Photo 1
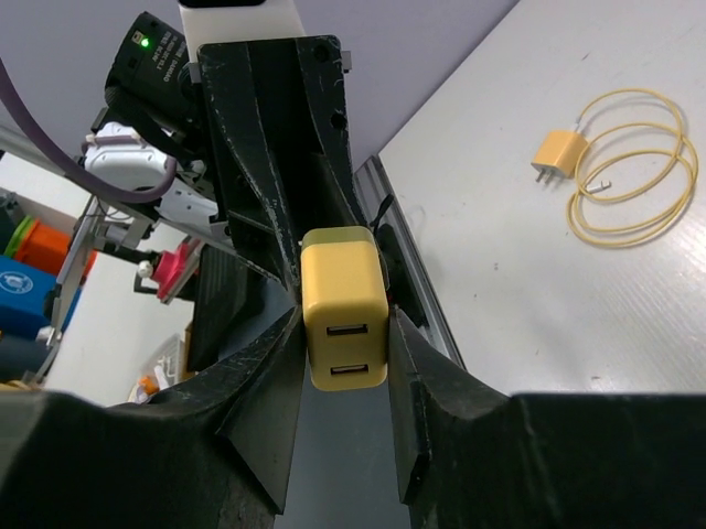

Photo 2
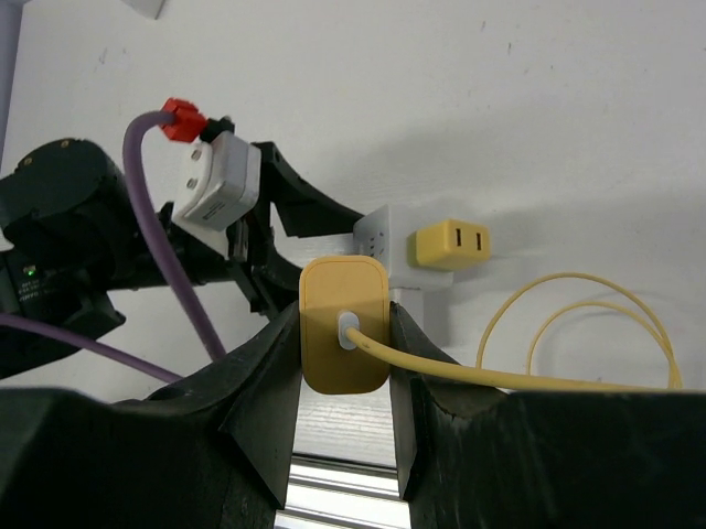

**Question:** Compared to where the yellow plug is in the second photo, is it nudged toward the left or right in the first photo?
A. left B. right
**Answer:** B.

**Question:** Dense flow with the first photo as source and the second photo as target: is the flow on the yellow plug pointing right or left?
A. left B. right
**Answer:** A.

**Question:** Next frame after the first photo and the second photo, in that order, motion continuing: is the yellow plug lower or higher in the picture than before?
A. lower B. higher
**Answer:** A.

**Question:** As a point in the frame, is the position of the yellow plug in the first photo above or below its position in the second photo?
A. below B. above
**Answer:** B.

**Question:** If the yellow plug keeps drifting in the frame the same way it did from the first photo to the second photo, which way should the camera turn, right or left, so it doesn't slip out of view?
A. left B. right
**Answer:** A.

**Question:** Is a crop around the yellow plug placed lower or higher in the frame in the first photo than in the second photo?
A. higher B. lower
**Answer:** A.

